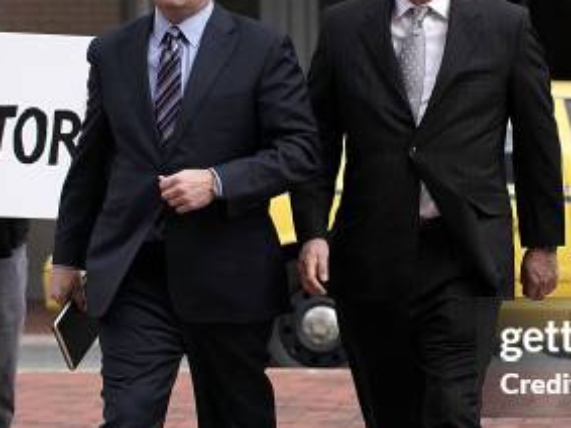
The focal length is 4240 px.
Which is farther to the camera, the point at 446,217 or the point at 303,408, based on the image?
the point at 303,408

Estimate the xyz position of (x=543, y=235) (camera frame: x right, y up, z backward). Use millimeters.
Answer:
(711, -58, -11665)

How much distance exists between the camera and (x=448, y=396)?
37.5ft

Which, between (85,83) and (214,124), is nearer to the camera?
(214,124)

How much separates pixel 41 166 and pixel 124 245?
2286 mm

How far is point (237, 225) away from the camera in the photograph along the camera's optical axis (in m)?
11.7

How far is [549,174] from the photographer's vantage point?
11707mm

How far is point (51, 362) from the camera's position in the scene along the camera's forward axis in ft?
80.3

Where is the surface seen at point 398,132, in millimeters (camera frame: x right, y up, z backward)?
(309, 224, -11607)

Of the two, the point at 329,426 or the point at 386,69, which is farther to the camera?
the point at 329,426

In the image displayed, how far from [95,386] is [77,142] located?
8770 mm

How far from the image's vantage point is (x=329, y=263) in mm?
11900

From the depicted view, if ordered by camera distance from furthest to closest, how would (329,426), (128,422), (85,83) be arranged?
(329,426), (85,83), (128,422)

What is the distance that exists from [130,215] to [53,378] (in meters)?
11.0

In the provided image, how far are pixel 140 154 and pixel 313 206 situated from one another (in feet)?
1.72

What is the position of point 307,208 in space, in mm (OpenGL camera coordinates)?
(62, 14, -11805)

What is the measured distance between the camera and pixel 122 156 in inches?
462

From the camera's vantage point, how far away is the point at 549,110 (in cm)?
1179

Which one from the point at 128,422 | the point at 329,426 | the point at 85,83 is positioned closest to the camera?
the point at 128,422

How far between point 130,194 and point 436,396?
3.31 feet

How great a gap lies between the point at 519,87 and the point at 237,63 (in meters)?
0.79

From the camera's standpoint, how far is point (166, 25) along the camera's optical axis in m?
11.8

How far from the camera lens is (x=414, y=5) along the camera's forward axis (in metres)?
11.8
